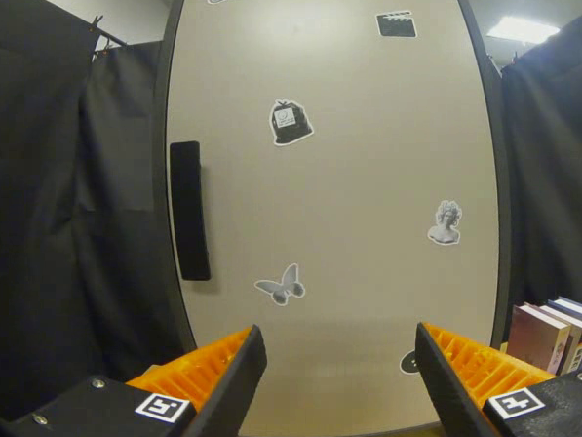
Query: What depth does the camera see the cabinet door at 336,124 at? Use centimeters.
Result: About 29.2 cm from the camera.
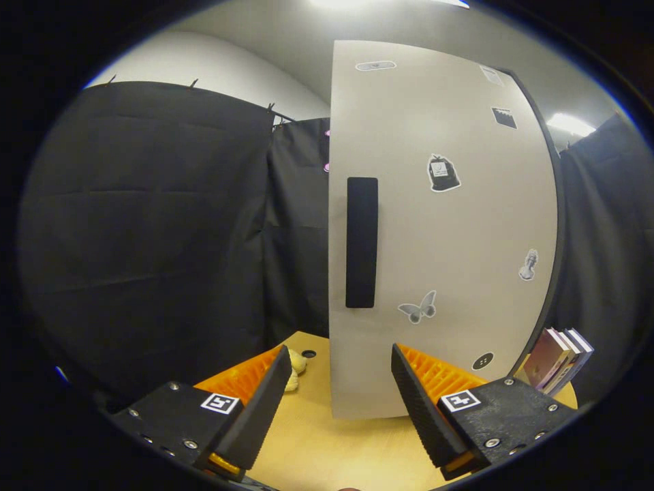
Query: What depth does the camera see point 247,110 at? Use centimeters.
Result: About 91.3 cm from the camera.
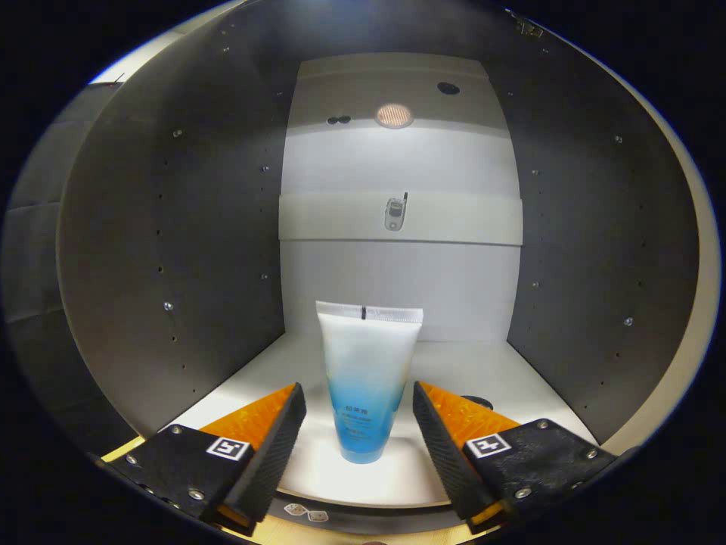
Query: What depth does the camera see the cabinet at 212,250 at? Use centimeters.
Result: About 20.2 cm from the camera.
